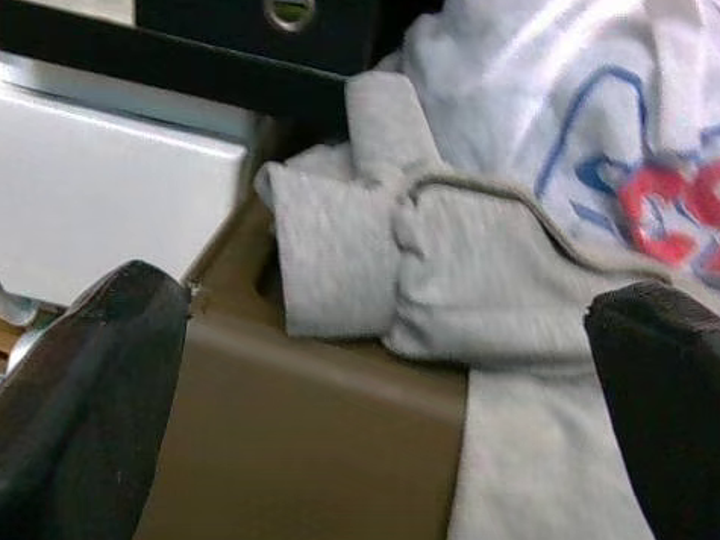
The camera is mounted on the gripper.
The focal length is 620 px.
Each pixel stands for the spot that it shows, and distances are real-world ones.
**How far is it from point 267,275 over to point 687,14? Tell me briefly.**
Straight line: 24.6 centimetres.

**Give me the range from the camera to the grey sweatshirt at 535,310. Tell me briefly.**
24.2 centimetres.

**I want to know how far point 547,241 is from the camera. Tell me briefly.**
25.2 centimetres from the camera.

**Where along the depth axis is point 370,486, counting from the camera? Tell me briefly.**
Looks like 25.5 centimetres.

